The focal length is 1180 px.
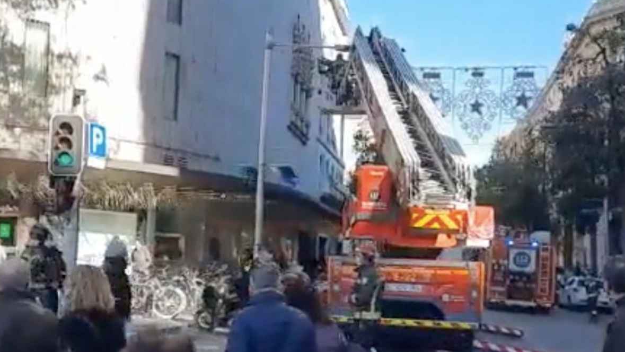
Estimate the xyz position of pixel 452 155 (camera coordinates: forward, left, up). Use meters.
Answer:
(19.29, -2.30, 0.34)

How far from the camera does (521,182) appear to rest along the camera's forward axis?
7192 centimetres

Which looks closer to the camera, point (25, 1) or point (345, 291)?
point (345, 291)

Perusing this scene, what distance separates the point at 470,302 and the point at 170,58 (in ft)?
63.7

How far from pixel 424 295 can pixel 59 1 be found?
17537 millimetres

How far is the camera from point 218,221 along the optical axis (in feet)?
136

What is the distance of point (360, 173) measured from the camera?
19011mm

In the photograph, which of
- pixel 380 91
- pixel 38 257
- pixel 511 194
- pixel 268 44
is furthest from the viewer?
pixel 511 194

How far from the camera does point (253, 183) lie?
35084 mm

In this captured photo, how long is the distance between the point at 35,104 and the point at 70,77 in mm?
1348

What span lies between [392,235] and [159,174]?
50.3 feet

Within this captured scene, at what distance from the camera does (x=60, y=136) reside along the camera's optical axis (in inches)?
429

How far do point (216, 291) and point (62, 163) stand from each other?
11.8 metres

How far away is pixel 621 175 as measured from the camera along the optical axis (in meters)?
40.6

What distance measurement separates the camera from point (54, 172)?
10806mm

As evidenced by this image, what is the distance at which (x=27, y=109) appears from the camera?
30.7m

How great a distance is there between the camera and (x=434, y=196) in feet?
61.2

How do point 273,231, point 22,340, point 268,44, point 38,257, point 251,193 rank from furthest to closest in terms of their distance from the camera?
point 273,231 > point 251,193 > point 268,44 > point 38,257 > point 22,340

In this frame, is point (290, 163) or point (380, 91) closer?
point (380, 91)

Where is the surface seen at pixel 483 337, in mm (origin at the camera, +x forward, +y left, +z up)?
(24935, -3621, -3424)

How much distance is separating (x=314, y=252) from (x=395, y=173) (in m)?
38.2

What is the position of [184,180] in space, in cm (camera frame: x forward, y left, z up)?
(3457, 377, -13)

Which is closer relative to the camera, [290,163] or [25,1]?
[25,1]
